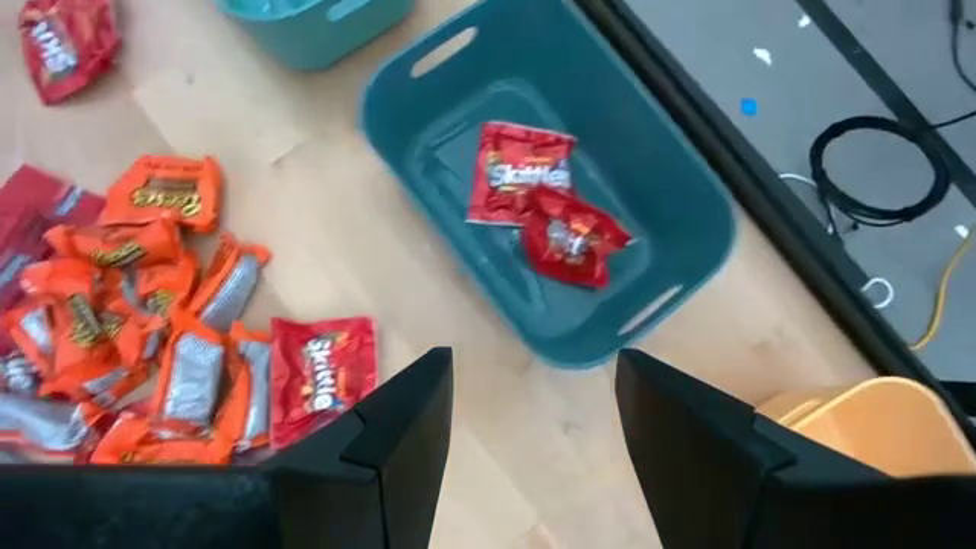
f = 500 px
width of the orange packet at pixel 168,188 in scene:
0.04 m
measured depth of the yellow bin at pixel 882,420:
0.30 m
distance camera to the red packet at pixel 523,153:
0.34 m
